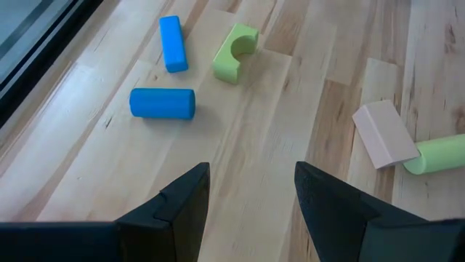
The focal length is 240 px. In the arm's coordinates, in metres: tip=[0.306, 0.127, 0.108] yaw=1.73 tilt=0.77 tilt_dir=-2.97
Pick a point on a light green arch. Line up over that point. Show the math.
Light green arch: at (236, 51)
Spot straight below the gripper: (247, 207)
Gap right in the image ≈ -0.010 m
Gap up in the image ≈ 0.171 m
Image right, in the arm's axes = (cos(yaw), sin(yaw)) = (cos(1.73), sin(1.73)) = (-0.159, 0.987)
Image up, in the arm's axes = (-sin(yaw), cos(yaw)) = (-0.987, -0.159)
Move = gap right × image right + gap up × image up = -0.010 × (-0.159, 0.987) + 0.171 × (-0.987, -0.159) = (-0.167, -0.037) m
Goal = tip + move = (0.306, 0.127) + (-0.167, -0.037) = (0.139, 0.090) m
Length of the move = √((-0.167)² + (-0.037)²) = 0.171 m
Lined up already (within 0.02 m)? 0.171 ≥ 0.02, so no
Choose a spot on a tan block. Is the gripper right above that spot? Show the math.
Tan block: at (385, 135)
Spot straight below the gripper: (247, 207)
Gap right in the image ≈ 0.129 m
Gap up in the image ≈ 0.061 m
Image right, in the arm's axes = (cos(yaw), sin(yaw)) = (cos(1.73), sin(1.73)) = (-0.159, 0.987)
Image up, in the arm's axes = (-sin(yaw), cos(yaw)) = (-0.987, -0.159)
Move = gap right × image right + gap up × image up = 0.129 × (-0.159, 0.987) + 0.061 × (-0.987, -0.159) = (-0.081, 0.118) m
Goal = tip + move = (0.306, 0.127) + (-0.081, 0.118) = (0.225, 0.245) m
Length of the move = √((-0.081)² + 0.118²) = 0.143 m
Lined up (within 0.02 m)? 0.143 ≥ 0.02, so no
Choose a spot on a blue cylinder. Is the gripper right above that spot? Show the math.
Blue cylinder: at (163, 103)
Spot straight below the gripper: (247, 207)
Gap right in the image ≈ -0.083 m
Gap up in the image ≈ 0.096 m
Image right, in the arm's axes = (cos(yaw), sin(yaw)) = (cos(1.73), sin(1.73)) = (-0.159, 0.987)
Image up, in the arm's axes = (-sin(yaw), cos(yaw)) = (-0.987, -0.159)
Move = gap right × image right + gap up × image up = -0.083 × (-0.159, 0.987) + 0.096 × (-0.987, -0.159) = (-0.082, -0.097) m
Goal = tip + move = (0.306, 0.127) + (-0.082, -0.097) = (0.224, 0.030) m
Length of the move = √((-0.082)² + (-0.097)²) = 0.127 m
Lined up (within 0.02 m)? 0.127 ≥ 0.02, so no
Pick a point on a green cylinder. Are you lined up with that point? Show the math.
Green cylinder: at (437, 154)
Spot straight below the gripper: (247, 207)
Gap right in the image ≈ 0.174 m
Gap up in the image ≈ 0.042 m
Image right, in the arm's axes = (cos(yaw), sin(yaw)) = (cos(1.73), sin(1.73)) = (-0.159, 0.987)
Image up, in the arm's axes = (-sin(yaw), cos(yaw)) = (-0.987, -0.159)
Move = gap right × image right + gap up × image up = 0.174 × (-0.159, 0.987) + 0.042 × (-0.987, -0.159) = (-0.069, 0.165) m
Goal = tip + move = (0.306, 0.127) + (-0.069, 0.165) = (0.237, 0.292) m
Length of the move = √((-0.069)² + 0.165²) = 0.179 m
Lined up (within 0.02 m)? 0.179 ≥ 0.02, so no
